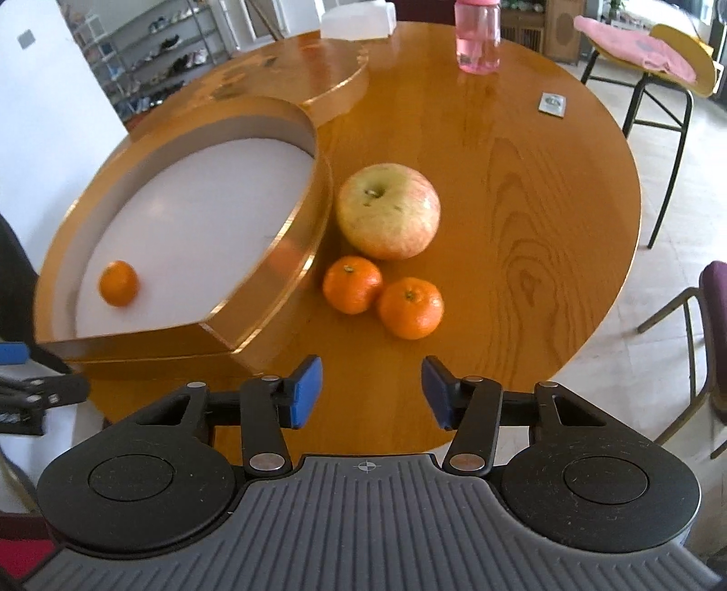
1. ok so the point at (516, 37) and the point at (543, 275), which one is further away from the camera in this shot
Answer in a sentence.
Of the point at (516, 37) and the point at (543, 275), the more remote from the camera is the point at (516, 37).
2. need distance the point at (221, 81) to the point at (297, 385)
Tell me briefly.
Straight-line distance, the point at (221, 81) to the point at (297, 385): 65.6cm.
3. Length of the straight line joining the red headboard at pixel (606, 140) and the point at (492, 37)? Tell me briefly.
The camera can't see the red headboard from here.
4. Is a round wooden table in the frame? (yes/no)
Yes.
